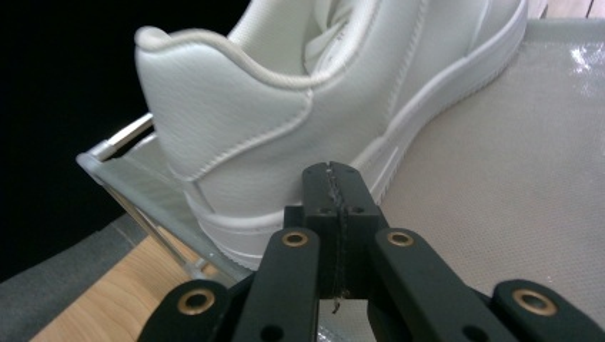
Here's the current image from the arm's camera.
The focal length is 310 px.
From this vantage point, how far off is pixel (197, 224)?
About 164 millimetres.
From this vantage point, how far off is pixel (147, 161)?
About 231 millimetres.
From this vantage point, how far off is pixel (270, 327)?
About 49 millimetres.
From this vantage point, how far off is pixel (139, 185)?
About 204 millimetres.
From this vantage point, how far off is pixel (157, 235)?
About 319 millimetres.
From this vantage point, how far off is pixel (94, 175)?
About 237 millimetres.
